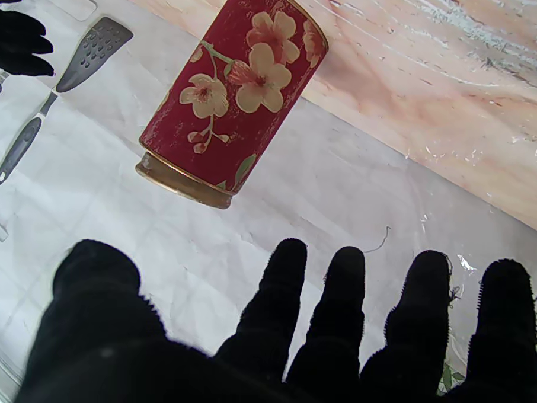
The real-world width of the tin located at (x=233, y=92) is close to 10 cm.
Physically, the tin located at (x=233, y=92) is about 19 cm in length.
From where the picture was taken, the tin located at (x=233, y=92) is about 28 cm away.
